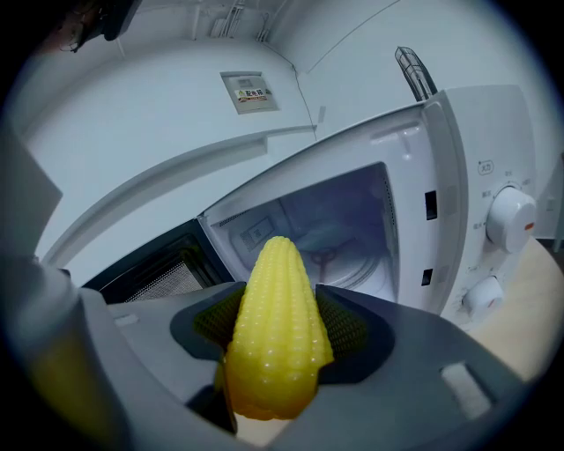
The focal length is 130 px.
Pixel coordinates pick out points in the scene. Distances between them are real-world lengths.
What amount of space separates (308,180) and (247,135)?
1.09m

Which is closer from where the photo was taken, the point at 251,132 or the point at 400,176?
the point at 400,176

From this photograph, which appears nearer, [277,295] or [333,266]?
[277,295]

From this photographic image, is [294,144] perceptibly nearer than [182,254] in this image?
No

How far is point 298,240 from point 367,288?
0.28 metres

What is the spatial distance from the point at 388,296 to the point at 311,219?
13.30 inches

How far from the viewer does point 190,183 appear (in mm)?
874

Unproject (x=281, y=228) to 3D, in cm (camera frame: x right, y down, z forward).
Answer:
(-0.4, 2.4, 46.8)

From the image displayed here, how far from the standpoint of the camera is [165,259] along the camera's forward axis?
0.18m

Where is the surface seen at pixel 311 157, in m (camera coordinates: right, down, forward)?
(0.025, -0.055, 0.105)

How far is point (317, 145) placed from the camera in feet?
0.32

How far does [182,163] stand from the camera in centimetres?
82.6

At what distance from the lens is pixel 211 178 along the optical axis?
3.117 feet

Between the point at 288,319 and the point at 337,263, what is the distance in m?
0.23

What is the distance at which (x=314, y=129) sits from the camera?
1287 millimetres

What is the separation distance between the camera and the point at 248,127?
925 mm

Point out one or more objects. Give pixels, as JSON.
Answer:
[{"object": "corn", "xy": [278, 336]}]

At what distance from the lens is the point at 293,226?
1.603ft
